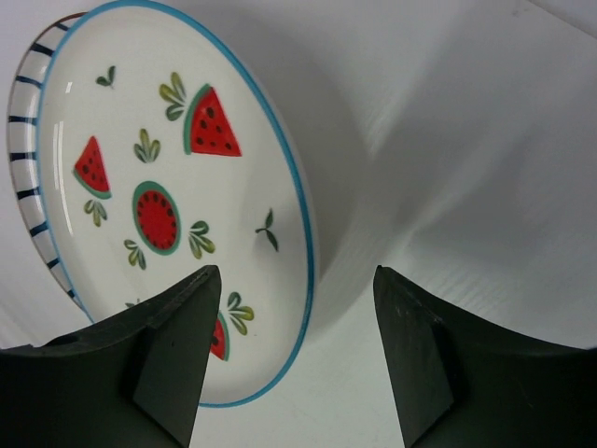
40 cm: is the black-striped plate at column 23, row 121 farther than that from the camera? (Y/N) N
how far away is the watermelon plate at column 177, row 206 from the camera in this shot 21.2 cm
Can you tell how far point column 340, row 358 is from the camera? 20.1 cm
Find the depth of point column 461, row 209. 15.3 cm
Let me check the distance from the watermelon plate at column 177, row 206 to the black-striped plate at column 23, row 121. 14.6 cm
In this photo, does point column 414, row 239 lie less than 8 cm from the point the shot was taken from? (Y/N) N
